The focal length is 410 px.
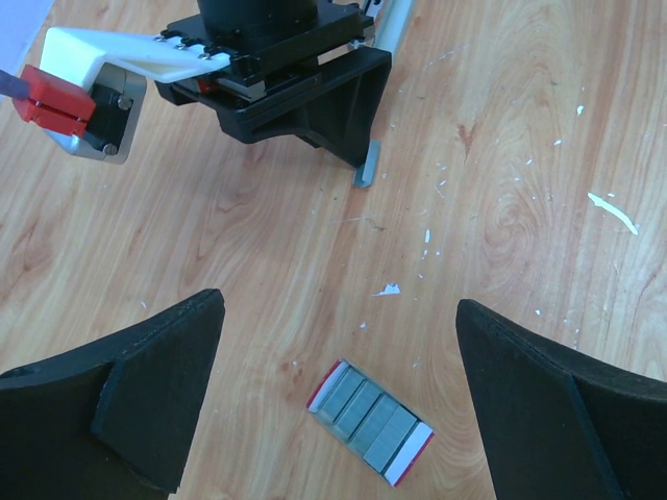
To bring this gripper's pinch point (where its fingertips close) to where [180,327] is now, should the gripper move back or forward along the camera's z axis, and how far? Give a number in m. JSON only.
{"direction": "back", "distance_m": 0.037}

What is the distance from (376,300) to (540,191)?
0.12 metres

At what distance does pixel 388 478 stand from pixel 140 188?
0.30m

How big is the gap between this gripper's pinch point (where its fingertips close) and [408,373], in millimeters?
114

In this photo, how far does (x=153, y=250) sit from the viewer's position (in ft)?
1.07

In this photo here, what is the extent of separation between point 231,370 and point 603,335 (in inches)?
8.92

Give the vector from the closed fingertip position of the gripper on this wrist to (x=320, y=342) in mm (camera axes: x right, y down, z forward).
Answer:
(-12, 39, 114)

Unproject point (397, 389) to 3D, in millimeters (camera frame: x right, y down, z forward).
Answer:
(34, 80, 241)

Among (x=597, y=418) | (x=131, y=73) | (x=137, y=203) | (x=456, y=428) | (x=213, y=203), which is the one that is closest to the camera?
(x=597, y=418)

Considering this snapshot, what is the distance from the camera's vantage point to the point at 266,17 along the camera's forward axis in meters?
0.18

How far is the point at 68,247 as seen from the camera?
1.164 feet

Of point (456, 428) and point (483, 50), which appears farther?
point (483, 50)

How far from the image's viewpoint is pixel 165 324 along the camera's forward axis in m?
0.11

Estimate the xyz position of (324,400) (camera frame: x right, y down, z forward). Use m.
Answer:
(-0.009, 0.089, 0.246)

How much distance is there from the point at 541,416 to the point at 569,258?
6.95 inches

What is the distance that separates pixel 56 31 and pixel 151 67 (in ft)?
0.13

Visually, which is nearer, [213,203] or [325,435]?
[325,435]

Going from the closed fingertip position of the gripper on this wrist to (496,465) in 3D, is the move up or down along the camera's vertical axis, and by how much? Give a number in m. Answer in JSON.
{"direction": "down", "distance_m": 0.039}

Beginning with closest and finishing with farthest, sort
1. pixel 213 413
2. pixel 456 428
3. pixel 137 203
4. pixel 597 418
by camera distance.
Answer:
pixel 597 418 < pixel 456 428 < pixel 213 413 < pixel 137 203

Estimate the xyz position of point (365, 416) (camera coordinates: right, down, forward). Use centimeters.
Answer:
(1.5, 9.4, 23.6)

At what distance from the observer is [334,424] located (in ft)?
0.79

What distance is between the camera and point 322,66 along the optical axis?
20.8 cm

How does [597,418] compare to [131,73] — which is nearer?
[597,418]

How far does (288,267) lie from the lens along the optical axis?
28.6cm

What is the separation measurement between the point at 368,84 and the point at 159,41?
111 mm

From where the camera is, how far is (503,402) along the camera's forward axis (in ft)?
0.34

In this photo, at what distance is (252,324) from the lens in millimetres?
281
